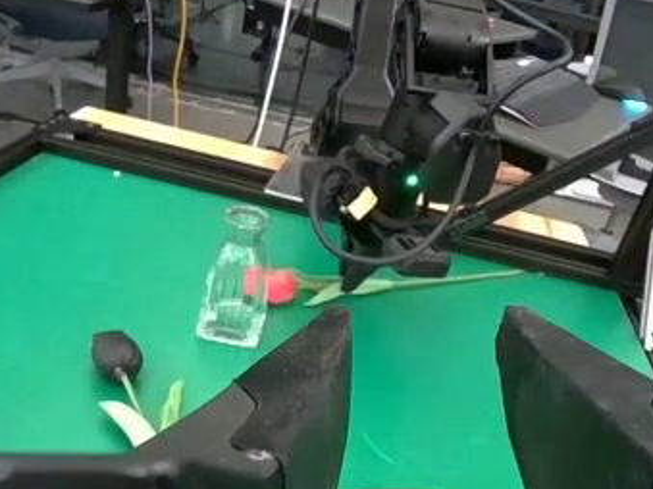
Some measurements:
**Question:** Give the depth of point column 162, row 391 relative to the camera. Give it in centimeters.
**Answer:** That's 47 cm.

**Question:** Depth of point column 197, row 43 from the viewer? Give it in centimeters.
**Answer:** The depth is 351 cm.

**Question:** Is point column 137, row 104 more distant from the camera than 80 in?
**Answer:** Yep.

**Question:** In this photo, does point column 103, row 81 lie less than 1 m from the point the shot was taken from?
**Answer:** Nope.

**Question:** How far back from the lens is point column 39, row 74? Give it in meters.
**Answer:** 3.10 m.

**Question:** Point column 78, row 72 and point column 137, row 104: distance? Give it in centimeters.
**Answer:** Best guess: 48 cm.

